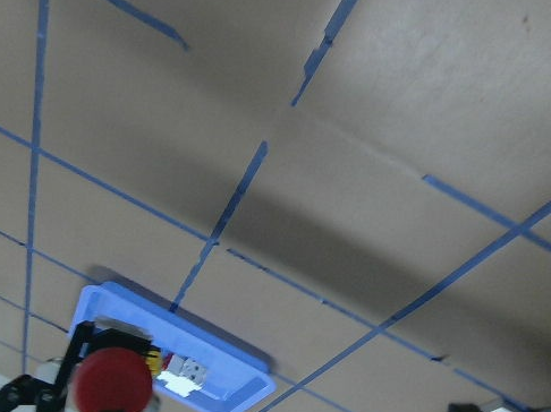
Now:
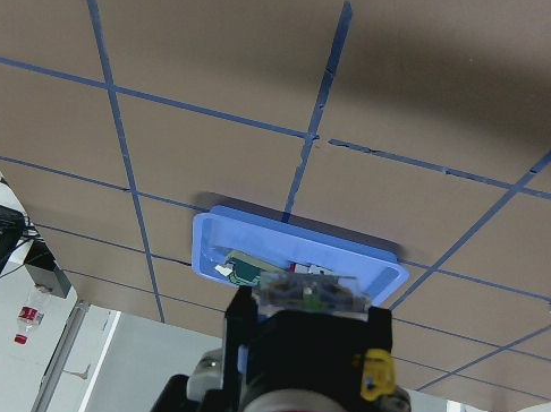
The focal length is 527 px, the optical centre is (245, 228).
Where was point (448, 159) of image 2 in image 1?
[326, 291]
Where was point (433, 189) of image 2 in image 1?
[310, 314]
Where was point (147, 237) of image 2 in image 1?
[31, 295]
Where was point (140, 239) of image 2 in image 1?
[22, 295]
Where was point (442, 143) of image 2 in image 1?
[323, 276]
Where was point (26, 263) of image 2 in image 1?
out of view
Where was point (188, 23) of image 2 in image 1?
[124, 117]
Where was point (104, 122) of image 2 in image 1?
[19, 178]
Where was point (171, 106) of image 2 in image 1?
[89, 181]
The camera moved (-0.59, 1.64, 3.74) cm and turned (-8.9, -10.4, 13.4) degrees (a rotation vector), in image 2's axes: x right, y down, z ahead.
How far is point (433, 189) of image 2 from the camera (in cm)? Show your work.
In image 1: (310, 314)
Lens distortion: small
Corrected for the turn = (310, 314) rotated by (8.9, 10.4, -13.4) degrees = (418, 204)
Shift in x = 418 - 433 = -15 px
Pixels from centre = 418 - 245 = 173 px
Depth = (focal length × move right - pixels from centre × move ahead) / shift = (527 × (-0.59) - 173 × 3.74) / (-15) = (-310.93 - 647.02) / (-15) = -957.95 / (-15) = 63.9 cm
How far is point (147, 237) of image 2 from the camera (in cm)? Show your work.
In image 1: (31, 295)
Lens distortion: small
Corrected for the turn = (31, 295) rotated by (8.9, 10.4, -13.4) degrees = (148, 246)
Shift in y = 246 - 237 = 9 px, too small to triangulate
Depth by eye ≈ 96.0 cm
